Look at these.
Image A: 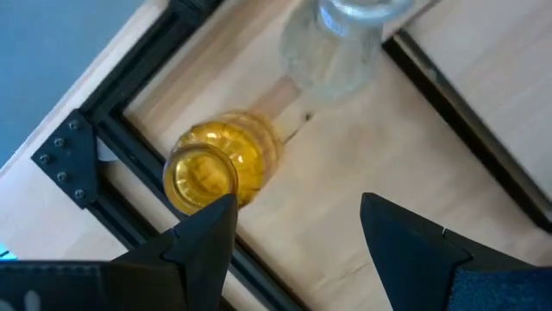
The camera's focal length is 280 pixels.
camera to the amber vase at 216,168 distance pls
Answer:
134 mm
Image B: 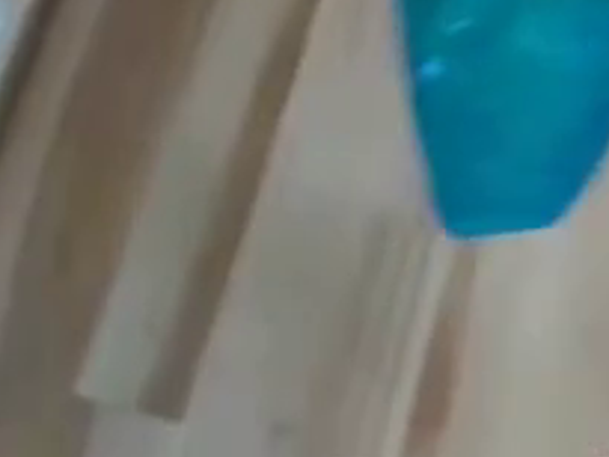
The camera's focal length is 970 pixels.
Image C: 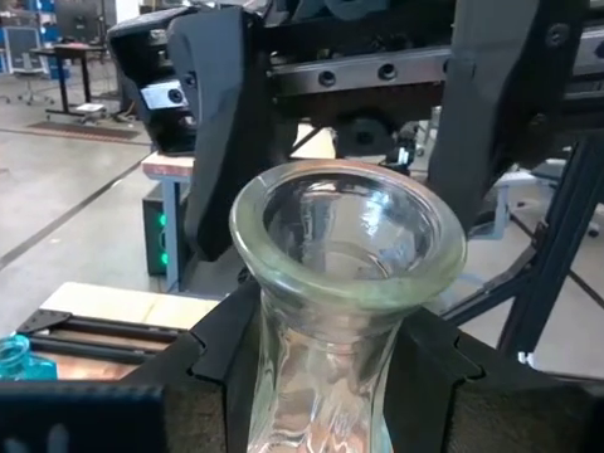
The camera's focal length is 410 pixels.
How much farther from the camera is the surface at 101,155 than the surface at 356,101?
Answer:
4254 mm
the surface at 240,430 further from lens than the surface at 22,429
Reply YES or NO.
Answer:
YES
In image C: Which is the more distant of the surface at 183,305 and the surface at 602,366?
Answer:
the surface at 602,366
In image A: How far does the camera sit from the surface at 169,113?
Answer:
237 mm
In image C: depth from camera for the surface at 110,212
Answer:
3138 mm
